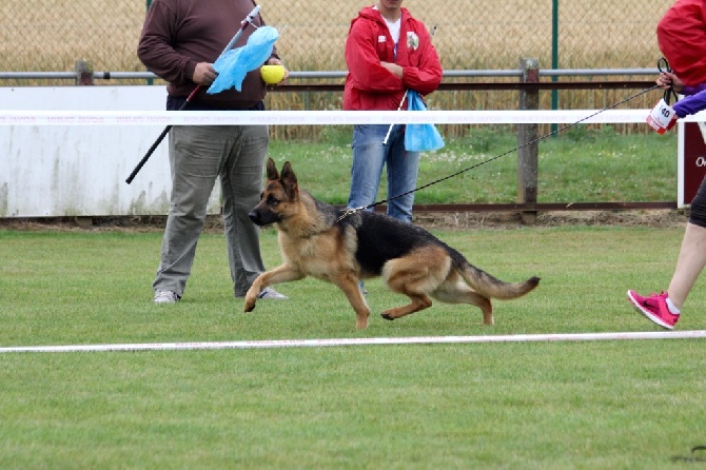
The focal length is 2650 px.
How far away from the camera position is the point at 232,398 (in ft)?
35.0

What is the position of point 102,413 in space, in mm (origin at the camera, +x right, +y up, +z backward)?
(-960, -685, -10172)

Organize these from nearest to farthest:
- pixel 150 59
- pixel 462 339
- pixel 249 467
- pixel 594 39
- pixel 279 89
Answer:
pixel 249 467 → pixel 462 339 → pixel 150 59 → pixel 279 89 → pixel 594 39

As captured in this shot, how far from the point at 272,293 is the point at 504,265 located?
436 centimetres

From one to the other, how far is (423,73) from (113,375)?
7.05 meters

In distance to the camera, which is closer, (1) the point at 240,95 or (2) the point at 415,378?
(2) the point at 415,378

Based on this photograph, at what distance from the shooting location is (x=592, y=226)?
27422mm

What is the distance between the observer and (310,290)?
1859cm

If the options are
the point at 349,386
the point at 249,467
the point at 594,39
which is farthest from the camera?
the point at 594,39

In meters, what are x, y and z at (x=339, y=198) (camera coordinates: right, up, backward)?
(-0.15, 0.40, -29.20)

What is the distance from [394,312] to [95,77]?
12948mm

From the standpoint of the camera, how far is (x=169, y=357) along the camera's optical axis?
1255 centimetres

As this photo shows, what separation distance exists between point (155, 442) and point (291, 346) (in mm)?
3913

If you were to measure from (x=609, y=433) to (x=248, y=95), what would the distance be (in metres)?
7.96

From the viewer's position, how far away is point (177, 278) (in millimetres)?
17266

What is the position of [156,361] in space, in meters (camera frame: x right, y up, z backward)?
(-0.91, -0.59, -12.33)

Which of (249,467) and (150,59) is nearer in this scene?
(249,467)

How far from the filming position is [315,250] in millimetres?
14844

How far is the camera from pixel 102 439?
367 inches

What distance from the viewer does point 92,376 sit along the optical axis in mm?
11586

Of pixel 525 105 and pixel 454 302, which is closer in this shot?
pixel 454 302

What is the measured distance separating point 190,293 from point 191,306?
1.55m

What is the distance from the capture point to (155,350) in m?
13.0
